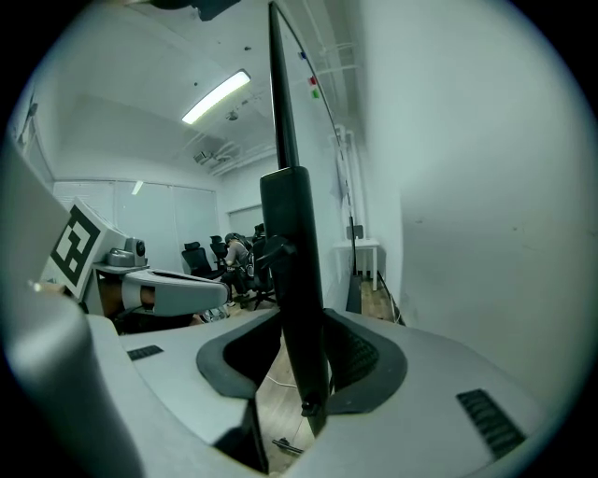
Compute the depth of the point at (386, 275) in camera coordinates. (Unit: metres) 1.934 metres
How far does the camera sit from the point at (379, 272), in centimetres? 236.8 centimetres
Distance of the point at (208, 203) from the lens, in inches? 127.8 inches
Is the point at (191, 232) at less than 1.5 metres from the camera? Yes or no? no
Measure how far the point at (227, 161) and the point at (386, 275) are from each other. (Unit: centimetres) 421.3 centimetres
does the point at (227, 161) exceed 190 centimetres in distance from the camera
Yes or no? yes
